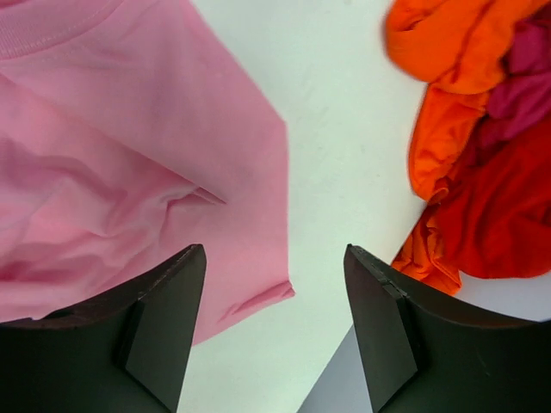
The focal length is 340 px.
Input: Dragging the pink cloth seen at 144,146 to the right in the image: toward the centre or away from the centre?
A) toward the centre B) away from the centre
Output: A
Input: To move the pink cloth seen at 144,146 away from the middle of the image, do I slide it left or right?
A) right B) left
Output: B
